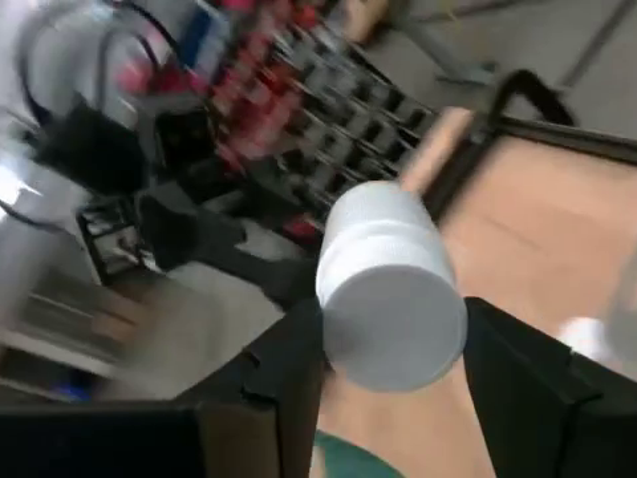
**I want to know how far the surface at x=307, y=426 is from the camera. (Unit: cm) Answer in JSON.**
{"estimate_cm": 8.1}

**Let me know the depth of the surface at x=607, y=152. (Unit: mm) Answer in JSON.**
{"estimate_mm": 424}

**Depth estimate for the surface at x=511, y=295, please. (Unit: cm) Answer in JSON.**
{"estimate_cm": 45.7}

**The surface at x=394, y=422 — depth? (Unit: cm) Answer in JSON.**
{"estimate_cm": 52.2}

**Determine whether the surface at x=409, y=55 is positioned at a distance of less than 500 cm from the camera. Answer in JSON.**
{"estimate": true}

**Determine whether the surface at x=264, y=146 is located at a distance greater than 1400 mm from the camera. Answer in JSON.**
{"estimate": true}

